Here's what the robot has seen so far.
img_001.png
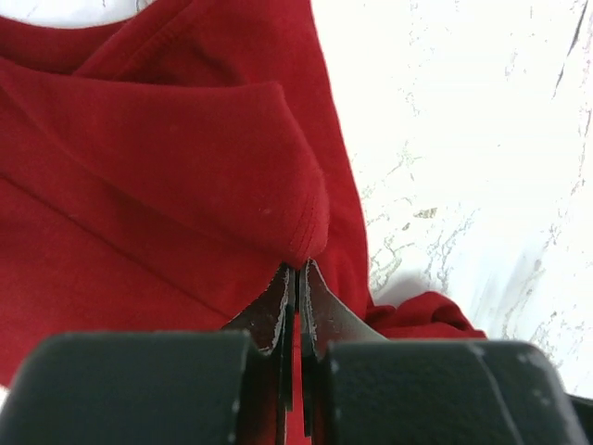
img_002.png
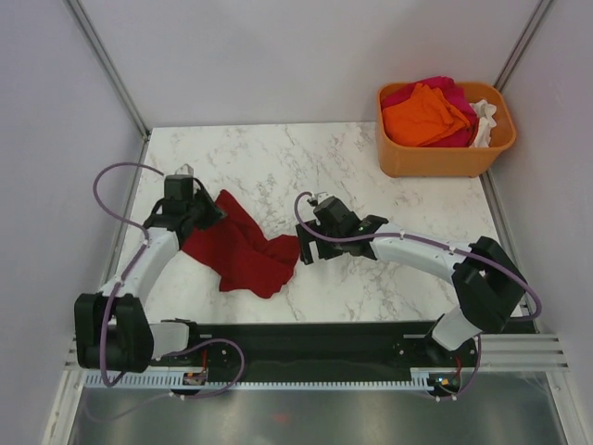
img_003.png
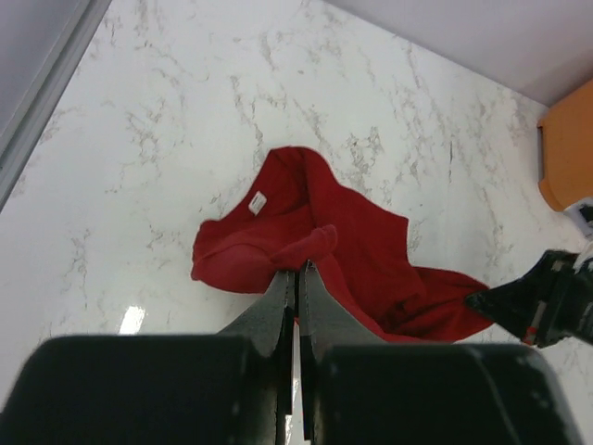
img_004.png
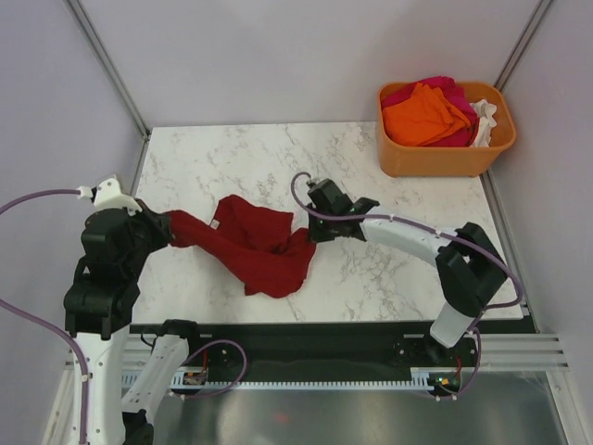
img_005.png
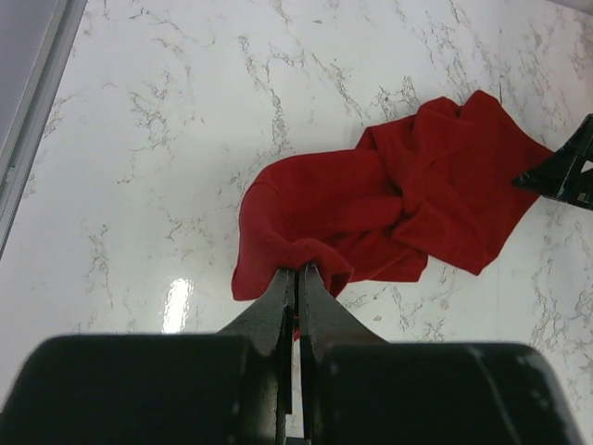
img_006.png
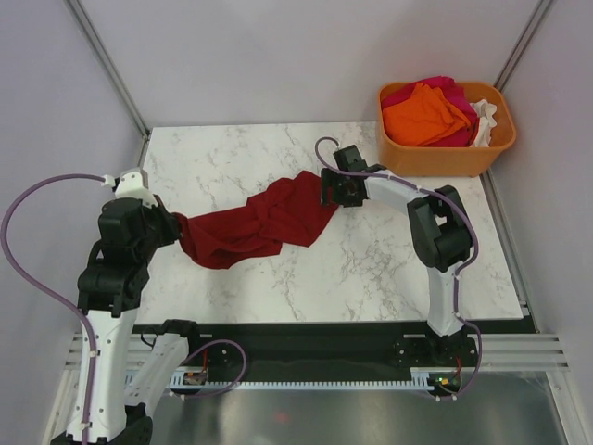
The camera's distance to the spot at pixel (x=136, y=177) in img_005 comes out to 41.5 centimetres.
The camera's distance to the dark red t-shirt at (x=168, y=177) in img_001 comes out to 15.0 centimetres.
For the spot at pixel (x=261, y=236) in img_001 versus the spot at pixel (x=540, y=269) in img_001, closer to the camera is the spot at pixel (x=261, y=236) in img_001.
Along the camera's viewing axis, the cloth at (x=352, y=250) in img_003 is 47.7 centimetres out.
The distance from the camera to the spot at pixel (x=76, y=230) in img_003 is 41.6 centimetres.
